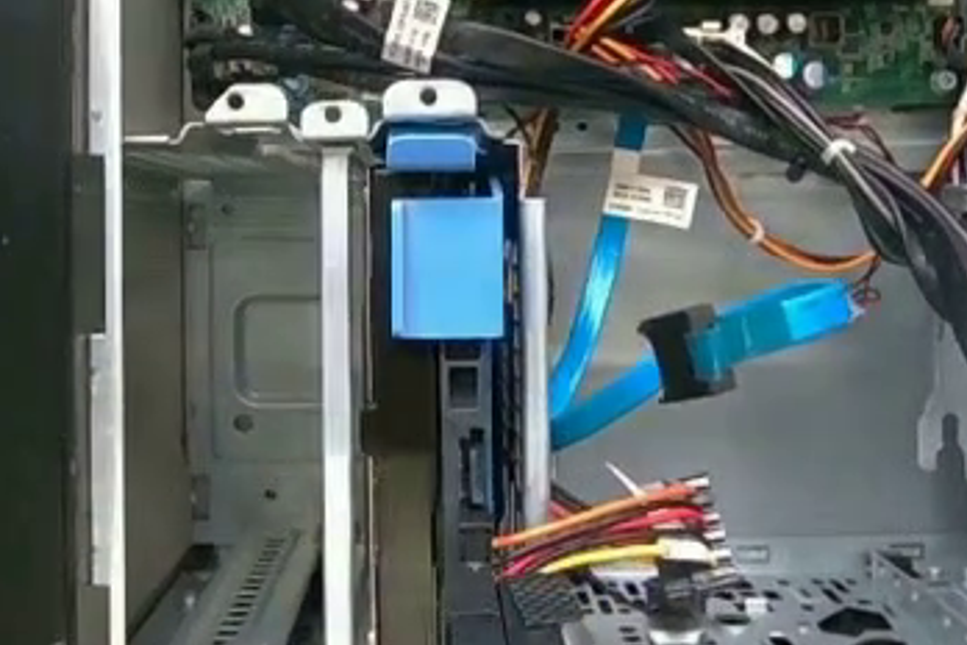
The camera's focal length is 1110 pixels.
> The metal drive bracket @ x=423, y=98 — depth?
0.208 m
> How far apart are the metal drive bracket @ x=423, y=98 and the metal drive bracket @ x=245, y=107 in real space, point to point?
0.033 m
